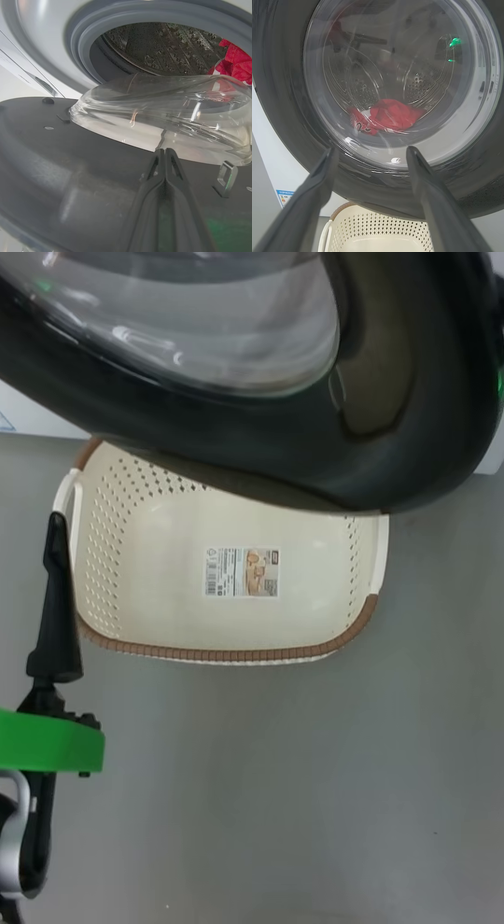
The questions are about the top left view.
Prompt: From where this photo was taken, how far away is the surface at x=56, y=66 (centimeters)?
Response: 36.3 centimeters

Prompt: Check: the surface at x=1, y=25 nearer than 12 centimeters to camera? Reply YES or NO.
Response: NO

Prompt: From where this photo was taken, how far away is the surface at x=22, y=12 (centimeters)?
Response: 22.8 centimeters

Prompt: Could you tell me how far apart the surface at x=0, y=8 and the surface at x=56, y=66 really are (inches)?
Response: 5.4 inches

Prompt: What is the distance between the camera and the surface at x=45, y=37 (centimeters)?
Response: 27.8 centimeters

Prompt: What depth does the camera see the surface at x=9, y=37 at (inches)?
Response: 11.4 inches

